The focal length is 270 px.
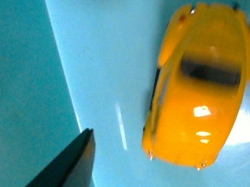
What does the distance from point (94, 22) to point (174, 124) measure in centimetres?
7.9

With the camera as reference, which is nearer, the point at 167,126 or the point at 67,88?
the point at 167,126

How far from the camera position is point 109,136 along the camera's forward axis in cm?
19.1

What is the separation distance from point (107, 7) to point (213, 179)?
0.13m

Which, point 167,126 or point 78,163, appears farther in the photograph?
point 167,126

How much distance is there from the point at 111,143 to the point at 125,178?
31mm

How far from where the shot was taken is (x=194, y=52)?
10.9cm

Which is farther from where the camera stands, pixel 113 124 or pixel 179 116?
pixel 113 124

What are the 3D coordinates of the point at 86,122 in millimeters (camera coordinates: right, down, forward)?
(-26, 20, 191)

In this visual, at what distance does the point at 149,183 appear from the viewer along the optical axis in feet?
0.66

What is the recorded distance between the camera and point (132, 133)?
185 mm

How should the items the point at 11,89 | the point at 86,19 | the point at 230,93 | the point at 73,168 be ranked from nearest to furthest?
the point at 73,168, the point at 230,93, the point at 11,89, the point at 86,19

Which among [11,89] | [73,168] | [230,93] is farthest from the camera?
[11,89]

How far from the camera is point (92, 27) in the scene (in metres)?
0.16

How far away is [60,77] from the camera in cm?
17.1

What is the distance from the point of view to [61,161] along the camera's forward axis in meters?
0.08

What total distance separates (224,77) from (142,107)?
75 millimetres

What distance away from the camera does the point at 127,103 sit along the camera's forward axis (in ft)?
0.58

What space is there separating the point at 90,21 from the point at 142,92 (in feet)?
0.18

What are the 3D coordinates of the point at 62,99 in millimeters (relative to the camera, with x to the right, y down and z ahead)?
(-39, 3, 173)

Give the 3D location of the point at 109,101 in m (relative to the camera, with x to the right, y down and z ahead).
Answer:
(-0.010, 0.005, 0.179)

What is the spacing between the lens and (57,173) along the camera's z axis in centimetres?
7.9

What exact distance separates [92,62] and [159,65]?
59 mm
